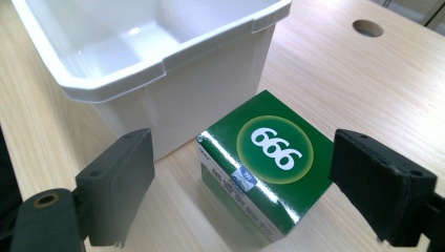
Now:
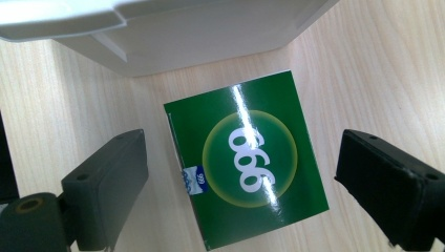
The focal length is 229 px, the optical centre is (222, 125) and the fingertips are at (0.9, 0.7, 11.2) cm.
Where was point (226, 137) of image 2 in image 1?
[249, 139]
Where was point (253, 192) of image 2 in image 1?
[290, 169]
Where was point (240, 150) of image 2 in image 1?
[264, 144]
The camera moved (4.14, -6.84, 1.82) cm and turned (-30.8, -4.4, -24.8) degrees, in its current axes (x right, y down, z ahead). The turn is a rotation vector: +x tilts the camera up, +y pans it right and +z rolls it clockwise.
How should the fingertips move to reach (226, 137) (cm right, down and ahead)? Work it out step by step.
Match in image 1: (249, 139)
Lens distortion: small
Corrected for the turn = (249, 139) rotated by (30.8, 4.4, 24.8) degrees = (290, 27)
Disparity in y = 27 - 137 = -110 px
Pixels from centre = 27 - 125 = -98 px
Depth = (focal length * move down - pixels from centre * move ahead) / disparity = (229 * (-6.84) - (-98) * 1.82) / (-110) = (-1566.36 - (-178.36)) / (-110) = -1388 / (-110) = 12.6 cm
Right of the camera = (x - centre x) * depth / focal length = (226 - 222) * 12.6 / 229 = 0.2 cm
Down from the camera = (y - centre y) * depth / focal length = (137 - 125) * 12.6 / 229 = 0.7 cm
Offset = (right, down, depth) - fingertips = (0.2, 0.7, 12.6) - (0.9, 0.7, 11.2) = (-0.7, 0.0, 1.4) cm
Between the fingers? maybe
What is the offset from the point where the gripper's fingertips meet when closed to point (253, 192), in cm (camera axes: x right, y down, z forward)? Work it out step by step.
Match in image 1: (290, 169)
Lens distortion: small
Corrected for the turn = (290, 169) rotated by (30.8, 4.4, 24.8) degrees = (312, 76)
Disparity in y = 76 - 192 = -116 px
Pixels from centre = 76 - 125 = -49 px
Depth = (focal length * move down - pixels from centre * move ahead) / disparity = (229 * (-6.84) - (-49) * 1.82) / (-116) = (-1566.36 - (-89.18)) / (-116) = -1477.18 / (-116) = 12.7 cm
Right of the camera = (x - centre x) * depth / focal length = (253 - 222) * 12.7 / 229 = 1.7 cm
Down from the camera = (y - centre y) * depth / focal length = (192 - 125) * 12.7 / 229 = 3.7 cm
Offset = (right, down, depth) - fingertips = (1.7, 3.7, 12.7) - (0.9, 0.7, 11.2) = (0.8, 3.0, 1.5) cm
Between the fingers? no
